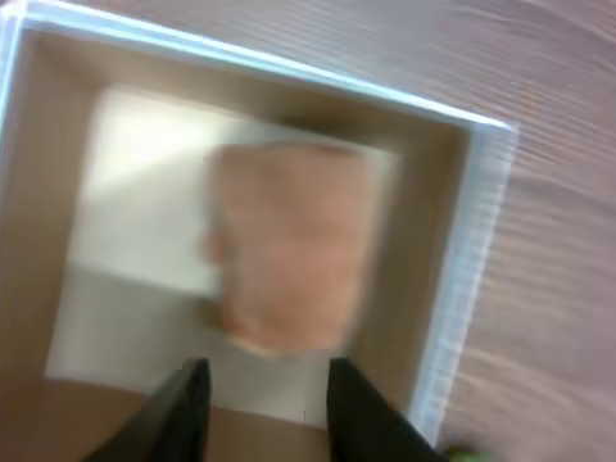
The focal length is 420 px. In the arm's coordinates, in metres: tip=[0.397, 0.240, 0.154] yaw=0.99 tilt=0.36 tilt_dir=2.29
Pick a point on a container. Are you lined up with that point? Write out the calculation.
Container: at (117, 95)
Where the gripper would land: (235, 265)
Error right in the picture ≈ -0.069 m
Error up in the picture ≈ 0.100 m
Picture right, in the arm's axes = (cos(yaw), sin(yaw)) = (cos(0.99), sin(0.99)) = (0.549, 0.836)
Picture up, in the arm's axes = (-sin(yaw), cos(yaw)) = (-0.836, 0.549)
Move = error right × picture right + error up × picture up = -0.069 × (0.549, 0.836) + 0.100 × (-0.836, 0.549) = (-0.121, -0.003) m
Target = tip + move = (0.397, 0.240) + (-0.121, -0.003) = (0.276, 0.237) m
Distance to move = √((-0.121)² + (-0.003)²) = 0.121 m
Lined up (within 0.02 m)? 0.121 ≥ 0.02, so no
